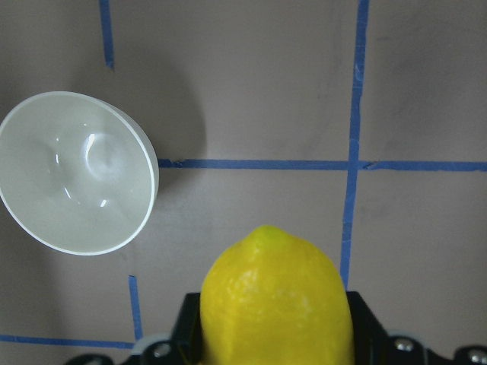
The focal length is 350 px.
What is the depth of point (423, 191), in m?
0.359
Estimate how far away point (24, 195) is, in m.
0.340
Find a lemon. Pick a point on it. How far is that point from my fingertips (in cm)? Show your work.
Where the fingertips would meet: pixel (271, 309), depth ~ 16.0 cm
Lemon: pixel (275, 309), depth ~ 12.4 cm
Ahead = object depth - fingertip depth = 12.4 - 16.0 = -3.6 cm
Right of the fingertips ~ -0.1 cm
Down from the fingertips ~ -1.3 cm
Distance = sqrt(ahead**2 + right**2 + down**2) = sqrt((-3.6)**2 + (-0.1)**2 + (-1.3)**2) = 3.8 cm
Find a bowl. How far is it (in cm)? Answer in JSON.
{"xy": [80, 169], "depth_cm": 37.9}
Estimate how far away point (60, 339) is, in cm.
45.6
